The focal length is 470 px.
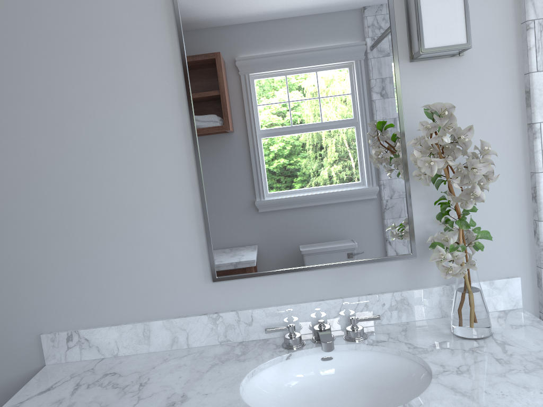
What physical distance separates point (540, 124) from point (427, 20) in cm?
50

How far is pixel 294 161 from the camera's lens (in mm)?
1549

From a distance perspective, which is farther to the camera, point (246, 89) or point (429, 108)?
point (246, 89)

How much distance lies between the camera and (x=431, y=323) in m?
1.58

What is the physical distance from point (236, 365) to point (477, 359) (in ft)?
2.28

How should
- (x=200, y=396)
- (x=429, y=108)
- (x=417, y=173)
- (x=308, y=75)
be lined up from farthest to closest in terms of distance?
(x=308, y=75)
(x=417, y=173)
(x=200, y=396)
(x=429, y=108)

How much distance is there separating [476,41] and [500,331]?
0.93 m

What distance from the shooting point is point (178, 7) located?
1492mm

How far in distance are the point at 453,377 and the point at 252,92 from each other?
102 centimetres

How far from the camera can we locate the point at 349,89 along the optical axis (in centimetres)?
152

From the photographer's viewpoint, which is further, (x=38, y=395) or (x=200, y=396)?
(x=38, y=395)

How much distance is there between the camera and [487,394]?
112cm

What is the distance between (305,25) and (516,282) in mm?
1111

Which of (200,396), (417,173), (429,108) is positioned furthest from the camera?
(417,173)

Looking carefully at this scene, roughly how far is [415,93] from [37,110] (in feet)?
4.10

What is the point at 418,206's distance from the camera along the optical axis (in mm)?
1592

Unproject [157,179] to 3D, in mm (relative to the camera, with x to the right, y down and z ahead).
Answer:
(-384, -81, 1580)

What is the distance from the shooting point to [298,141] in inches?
60.7

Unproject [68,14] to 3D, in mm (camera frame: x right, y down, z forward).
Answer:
(-657, -612, 1522)

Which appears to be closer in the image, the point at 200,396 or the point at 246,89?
the point at 200,396

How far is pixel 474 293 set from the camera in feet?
4.65

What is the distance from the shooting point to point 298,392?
1457 mm

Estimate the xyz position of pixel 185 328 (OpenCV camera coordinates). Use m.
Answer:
(-0.30, 0.43, 1.62)
